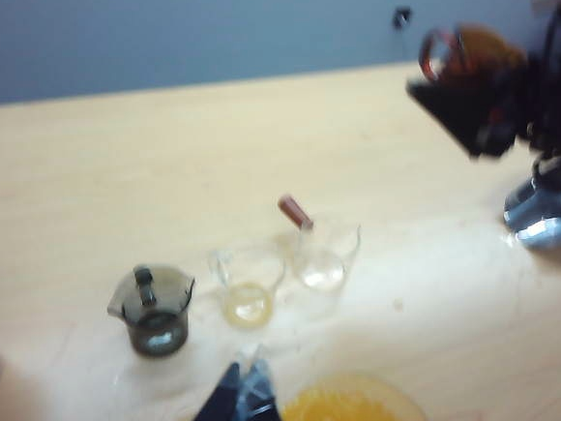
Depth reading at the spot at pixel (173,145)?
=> 588 mm
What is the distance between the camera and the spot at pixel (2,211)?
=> 474 mm
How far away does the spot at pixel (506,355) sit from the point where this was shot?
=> 415 mm
